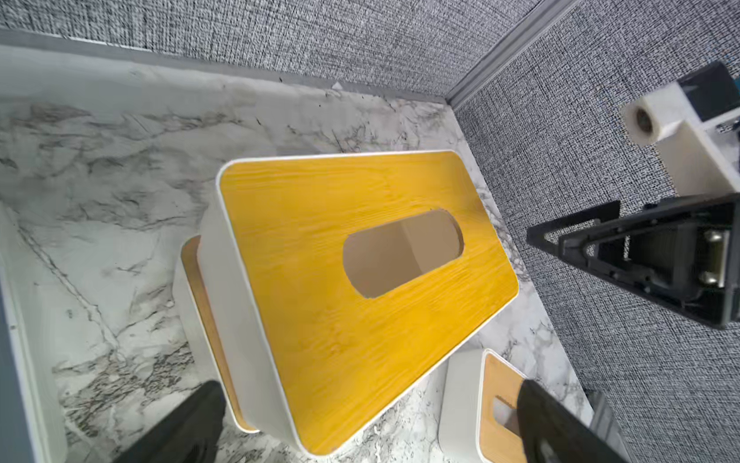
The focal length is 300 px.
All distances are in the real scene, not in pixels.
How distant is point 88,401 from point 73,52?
290 mm

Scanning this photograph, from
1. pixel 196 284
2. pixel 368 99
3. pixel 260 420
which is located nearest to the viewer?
pixel 260 420

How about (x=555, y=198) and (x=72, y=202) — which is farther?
(x=555, y=198)

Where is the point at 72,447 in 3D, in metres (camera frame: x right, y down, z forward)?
(-0.202, 0.136, 0.200)

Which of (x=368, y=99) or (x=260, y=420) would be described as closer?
(x=260, y=420)

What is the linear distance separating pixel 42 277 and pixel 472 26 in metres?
0.69

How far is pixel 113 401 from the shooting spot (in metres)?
0.22

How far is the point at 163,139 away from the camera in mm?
300

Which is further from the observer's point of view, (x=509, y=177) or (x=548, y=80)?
(x=509, y=177)

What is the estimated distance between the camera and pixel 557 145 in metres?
0.63

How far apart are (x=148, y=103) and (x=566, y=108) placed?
2.317ft

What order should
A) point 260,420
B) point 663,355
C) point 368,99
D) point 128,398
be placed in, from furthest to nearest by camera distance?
point 663,355, point 368,99, point 128,398, point 260,420

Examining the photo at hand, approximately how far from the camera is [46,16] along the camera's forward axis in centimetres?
27.6

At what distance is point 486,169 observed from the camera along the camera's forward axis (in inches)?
29.17

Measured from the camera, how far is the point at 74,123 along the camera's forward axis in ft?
0.85

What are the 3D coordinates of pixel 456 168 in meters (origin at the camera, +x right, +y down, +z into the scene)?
(0.068, -0.047, 0.235)

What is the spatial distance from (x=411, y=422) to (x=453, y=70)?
0.65m

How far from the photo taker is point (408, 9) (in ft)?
1.54

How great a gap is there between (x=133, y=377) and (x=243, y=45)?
1.239 feet

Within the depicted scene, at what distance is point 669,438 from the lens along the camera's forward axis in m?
0.60

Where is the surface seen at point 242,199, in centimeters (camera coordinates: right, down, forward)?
(-5.3, -1.2, 12.3)

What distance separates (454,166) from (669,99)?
130 mm

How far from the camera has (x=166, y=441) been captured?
68 millimetres
